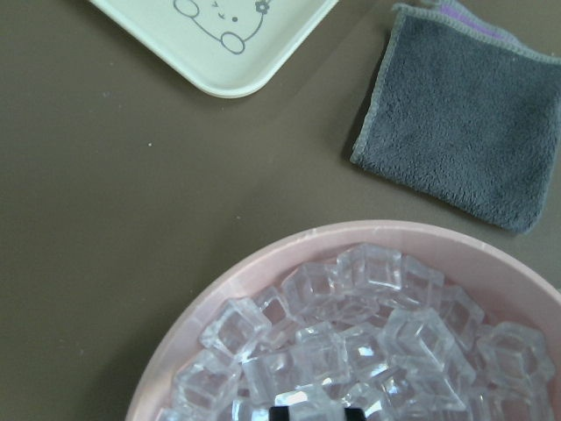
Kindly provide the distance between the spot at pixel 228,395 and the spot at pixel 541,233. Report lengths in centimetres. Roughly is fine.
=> Best guess: 22 cm.
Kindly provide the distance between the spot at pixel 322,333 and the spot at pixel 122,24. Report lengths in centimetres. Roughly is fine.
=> Best guess: 23 cm.
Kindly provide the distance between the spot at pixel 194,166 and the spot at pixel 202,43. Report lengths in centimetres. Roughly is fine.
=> Best guess: 9 cm.
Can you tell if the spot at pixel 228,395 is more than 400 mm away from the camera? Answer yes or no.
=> no
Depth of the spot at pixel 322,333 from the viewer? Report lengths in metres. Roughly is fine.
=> Looks like 0.20 m.
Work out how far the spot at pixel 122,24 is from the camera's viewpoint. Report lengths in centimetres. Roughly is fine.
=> It's 27 cm away.
